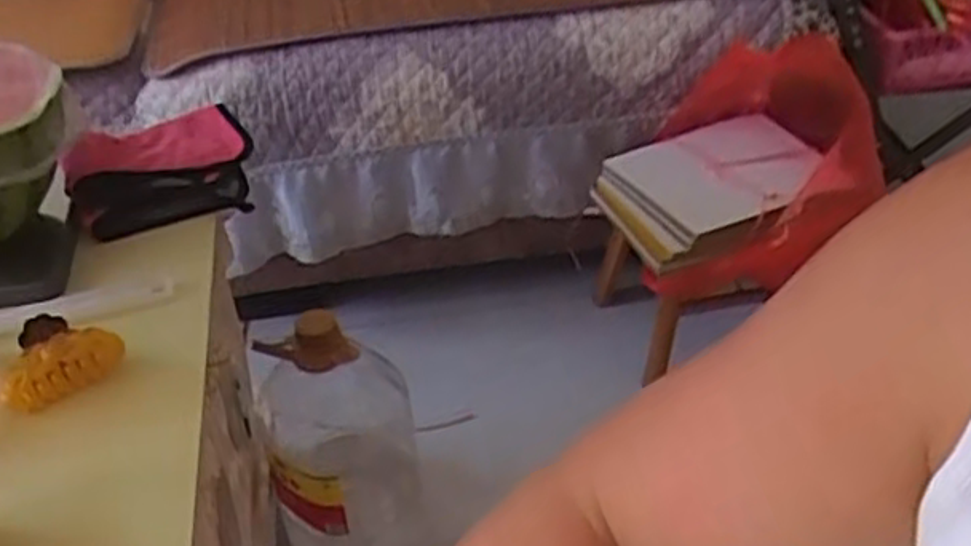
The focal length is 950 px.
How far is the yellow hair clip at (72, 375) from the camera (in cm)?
65.3
